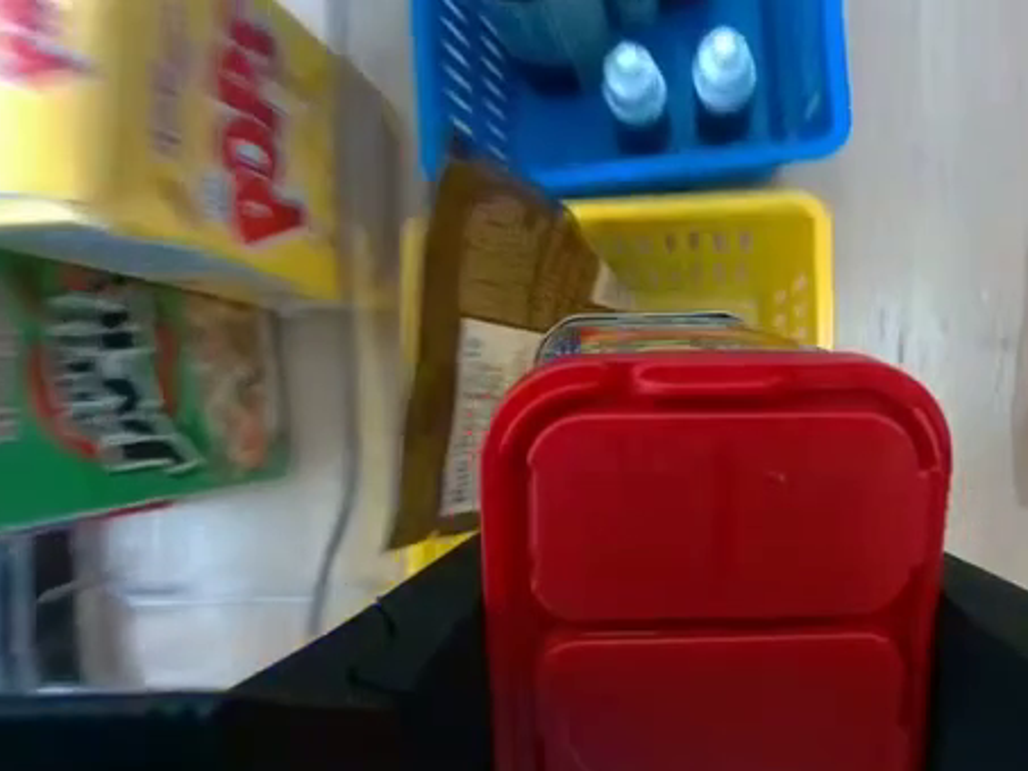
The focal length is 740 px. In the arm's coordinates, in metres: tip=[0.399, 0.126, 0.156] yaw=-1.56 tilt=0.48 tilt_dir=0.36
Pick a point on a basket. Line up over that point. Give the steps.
Basket: at (709, 252)
Spot straight below the gripper: (691, 542)
Gap right in the picture ≈ -0.002 m
Gap up in the picture ≈ 0.074 m
Picture right, in the arm's axes = (cos(yaw), sin(yaw)) = (cos(-1.56), sin(-1.56)) = (0.011, -1.000)
Picture up, in the arm's axes = (-sin(yaw), cos(yaw)) = (1.000, 0.011)
Move = gap right · picture right + gap up · picture up = -0.002 · (0.011, -1.000) + 0.074 · (1.000, 0.011) = (0.074, 0.003) m
Target = tip + move = (0.399, 0.126) + (0.074, 0.003) = (0.473, 0.129) m
Length of the move = √(0.074² + 0.003²) = 0.074 m
Lined up to begin with (within 0.02 m)? 0.074 ≥ 0.02, so no
